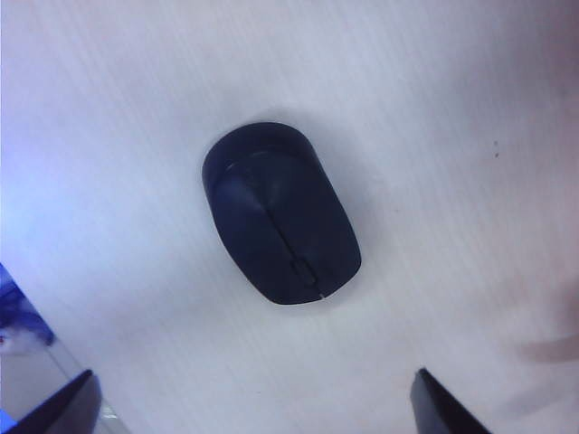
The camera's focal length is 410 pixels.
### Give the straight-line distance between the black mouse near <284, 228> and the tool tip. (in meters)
About 0.105 m from the black mouse near <284, 228>.

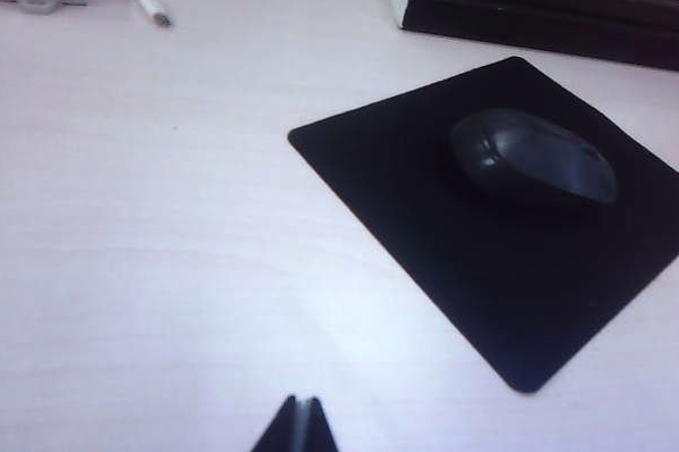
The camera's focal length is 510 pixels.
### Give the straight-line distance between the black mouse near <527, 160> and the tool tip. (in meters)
About 0.204 m from the black mouse near <527, 160>.

